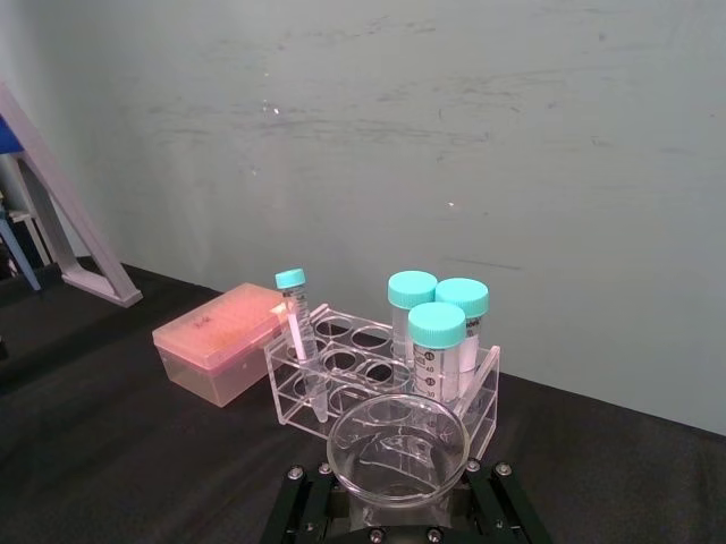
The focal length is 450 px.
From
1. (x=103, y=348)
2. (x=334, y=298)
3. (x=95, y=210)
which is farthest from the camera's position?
(x=95, y=210)

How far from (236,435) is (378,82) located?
51.7cm

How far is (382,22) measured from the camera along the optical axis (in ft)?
1.996

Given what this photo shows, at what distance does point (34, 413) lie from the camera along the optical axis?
0.403m

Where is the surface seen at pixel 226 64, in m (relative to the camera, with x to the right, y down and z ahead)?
(-0.241, -0.372, 0.790)

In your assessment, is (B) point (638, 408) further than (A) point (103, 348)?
Yes

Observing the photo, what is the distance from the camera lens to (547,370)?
0.689 metres

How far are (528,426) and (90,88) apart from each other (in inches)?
46.81

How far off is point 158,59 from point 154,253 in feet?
1.695

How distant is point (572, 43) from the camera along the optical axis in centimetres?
50.2

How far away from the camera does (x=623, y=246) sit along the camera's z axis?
0.559 metres

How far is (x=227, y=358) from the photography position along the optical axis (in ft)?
1.232

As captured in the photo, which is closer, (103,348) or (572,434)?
(572,434)

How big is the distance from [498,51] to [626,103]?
16.1 cm

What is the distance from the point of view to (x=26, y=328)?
543mm

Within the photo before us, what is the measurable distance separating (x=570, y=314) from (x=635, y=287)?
93 millimetres

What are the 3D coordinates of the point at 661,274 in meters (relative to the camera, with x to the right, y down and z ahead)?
(0.371, 0.002, 0.548)

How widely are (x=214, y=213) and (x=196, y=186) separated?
0.071m

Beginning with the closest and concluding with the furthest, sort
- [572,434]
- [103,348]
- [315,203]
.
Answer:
[572,434] → [103,348] → [315,203]

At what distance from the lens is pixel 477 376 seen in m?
0.294

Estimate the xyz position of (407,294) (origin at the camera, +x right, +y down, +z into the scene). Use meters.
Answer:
(0.030, 0.014, 0.292)

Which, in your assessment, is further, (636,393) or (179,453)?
(636,393)

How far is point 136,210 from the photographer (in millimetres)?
1160
